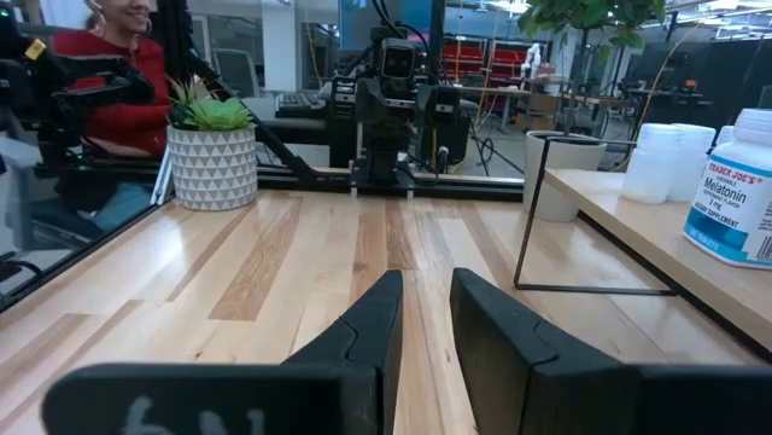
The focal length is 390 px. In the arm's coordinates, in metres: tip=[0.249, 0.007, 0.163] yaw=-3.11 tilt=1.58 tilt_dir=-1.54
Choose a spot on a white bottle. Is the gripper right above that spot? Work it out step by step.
White bottle: at (727, 228)
Spot straight below the gripper: below the picture
Error right in the picture ≈ 0.194 m
Error up in the picture ≈ 0.122 m
Picture right, in the arm's axes = (cos(yaw), sin(yaw)) = (cos(-3.11), sin(-3.11)) = (-1.000, -0.032)
Picture up, in the arm's axes = (-sin(yaw), cos(yaw)) = (0.032, -1.000)
Move = error right × picture right + error up × picture up = 0.194 × (-1.000, -0.032) + 0.122 × (0.032, -1.000) = (-0.190, -0.128) m
New position = tip + move = (0.249, 0.007) + (-0.190, -0.128) = (0.059, -0.121) m
Length of the move = √((-0.190)² + (-0.128)²) = 0.229 m
Lined up (within 0.02 m)? 0.229 ≥ 0.02, so no
